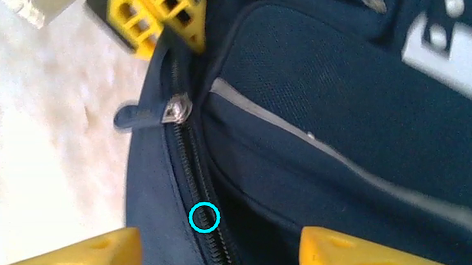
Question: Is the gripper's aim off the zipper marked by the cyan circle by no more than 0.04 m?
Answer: yes

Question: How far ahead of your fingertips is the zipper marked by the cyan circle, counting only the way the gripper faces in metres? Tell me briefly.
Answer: Looks like 0.032 m.

